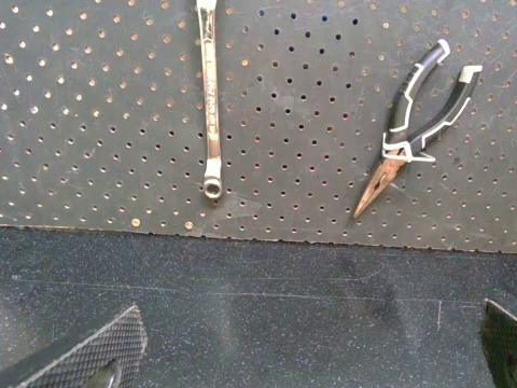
<question>How far is the wrench laterally from where the fingertips are?
A. right by 3.8 inches
B. left by 3.8 inches</question>
<answer>B. left by 3.8 inches</answer>
<question>In this picture, how far from the camera is the wrench?
A. 12.7 inches
B. 6.4 inches</question>
<answer>A. 12.7 inches</answer>
<question>Sideways distance, fingertips to the pegboard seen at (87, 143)?
A. left by 8.4 inches
B. right by 8.4 inches</question>
<answer>A. left by 8.4 inches</answer>
